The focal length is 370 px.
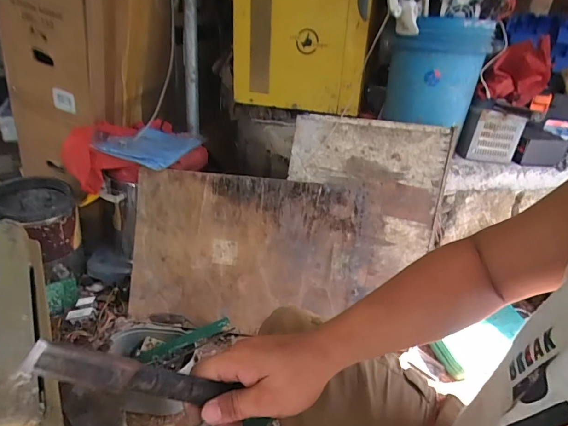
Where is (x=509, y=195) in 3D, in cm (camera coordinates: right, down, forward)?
(72.9, -5.7, 119.2)

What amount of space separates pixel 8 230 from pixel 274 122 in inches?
42.78

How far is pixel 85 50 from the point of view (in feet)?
3.876

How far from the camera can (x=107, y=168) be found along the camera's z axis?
121.5cm

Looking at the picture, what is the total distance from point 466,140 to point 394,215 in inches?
13.81

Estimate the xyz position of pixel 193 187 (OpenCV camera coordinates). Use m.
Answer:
(-0.288, -0.081, 1.171)

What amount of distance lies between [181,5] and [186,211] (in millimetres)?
765

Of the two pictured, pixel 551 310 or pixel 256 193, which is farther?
pixel 256 193

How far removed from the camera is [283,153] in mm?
1370

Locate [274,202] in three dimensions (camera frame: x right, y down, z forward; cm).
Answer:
(-2.9, -3.2, 114.5)

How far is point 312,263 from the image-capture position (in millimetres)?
1139

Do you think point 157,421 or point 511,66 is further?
point 511,66

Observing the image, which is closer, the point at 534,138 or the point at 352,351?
the point at 352,351

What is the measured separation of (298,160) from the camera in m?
1.202

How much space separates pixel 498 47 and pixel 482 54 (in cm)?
20.2

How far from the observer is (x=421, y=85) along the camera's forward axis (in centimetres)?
112.8

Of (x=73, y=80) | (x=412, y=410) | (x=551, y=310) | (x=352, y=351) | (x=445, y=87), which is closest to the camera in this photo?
(x=551, y=310)

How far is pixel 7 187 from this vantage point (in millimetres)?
1259

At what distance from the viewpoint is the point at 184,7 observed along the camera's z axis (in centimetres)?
138.0

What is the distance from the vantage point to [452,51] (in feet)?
3.443

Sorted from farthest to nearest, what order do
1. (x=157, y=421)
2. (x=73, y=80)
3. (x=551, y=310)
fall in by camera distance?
(x=73, y=80) → (x=157, y=421) → (x=551, y=310)

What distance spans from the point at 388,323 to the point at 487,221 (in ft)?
3.386

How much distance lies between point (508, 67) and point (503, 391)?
115.4cm
